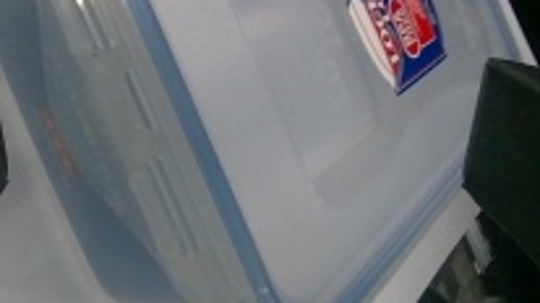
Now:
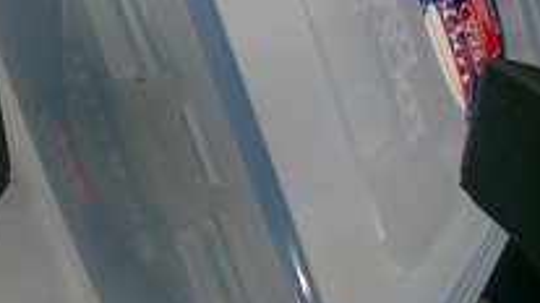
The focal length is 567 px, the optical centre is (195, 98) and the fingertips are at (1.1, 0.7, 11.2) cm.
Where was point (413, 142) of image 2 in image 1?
[338, 107]
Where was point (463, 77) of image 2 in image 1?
[391, 57]
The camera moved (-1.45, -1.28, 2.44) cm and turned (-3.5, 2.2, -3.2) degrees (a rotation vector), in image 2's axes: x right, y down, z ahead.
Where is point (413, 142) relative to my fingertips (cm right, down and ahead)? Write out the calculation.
Same point in image 1: (338, 107)
Lens distortion: small
With the camera's turn undone = (338, 107) rotated by (3.5, -2.2, 3.2) degrees = (315, 80)
Shift in x = 315 − 413 = -98 px
Pixels from centre = 315 − 195 = 120 px
Depth = (focal length × move right − pixels from centre × move ahead) ÷ shift = (567 × (-1.45) − 120 × 2.44) ÷ (-98) = (-822.15 − 292.8) ÷ (-98) = -1114.95 ÷ (-98) = 11.4 cm
Right of the camera = (x − centre x) × depth ÷ focal length = (413 − 195) × 11.4 ÷ 567 = 4.4 cm
Down from the camera = (y − centre y) × depth ÷ focal length = (142 − 98) × 11.4 ÷ 567 = 0.9 cm
Offset = (right, down, depth) − fingertips = (4.4, 0.9, 11.4) − (1.1, 0.7, 11.2) = (3.3, 0.2, 0.2) cm
Between the fingers? maybe
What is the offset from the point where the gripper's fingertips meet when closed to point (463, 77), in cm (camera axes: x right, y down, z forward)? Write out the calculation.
Same point in image 1: (391, 57)
Lens distortion: small
With the camera's turn undone = (391, 57) rotated by (3.5, -2.2, 3.2) degrees = (371, 33)
Shift in x = 371 − 463 = -92 px
Pixels from centre = 371 − 195 = 176 px
Depth = (focal length × move right − pixels from centre × move ahead) ÷ shift = (567 × (-1.45) − 176 × 2.44) ÷ (-92) = (-822.15 − 429.44) ÷ (-92) = -1251.59 ÷ (-92) = 13.6 cm
Right of the camera = (x − centre x) × depth ÷ focal length = (463 − 195) × 13.6 ÷ 567 = 6.4 cm
Down from the camera = (y − centre y) × depth ÷ focal length = (77 − 98) × 13.6 ÷ 567 = -0.5 cm
Offset = (right, down, depth) − fingertips = (6.4, -0.5, 13.6) − (1.1, 0.7, 11.2) = (5.3, -1.2, 2.4) cm
Between the fingers? no
